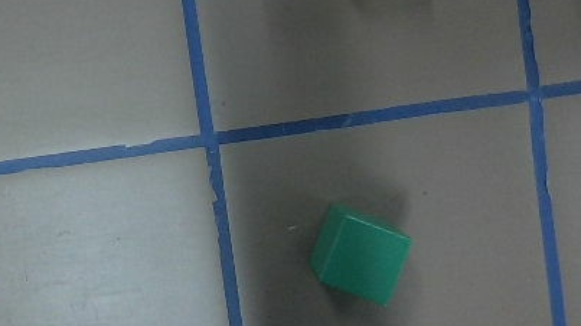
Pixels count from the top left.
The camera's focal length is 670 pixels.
Can I get the width of the green cube seen at (358, 256)? Answer in cm. Leave out the unit.
5.8
please estimate depth for the green cube seen at (358, 256)
Answer in cm. Leave out the unit.
44.6
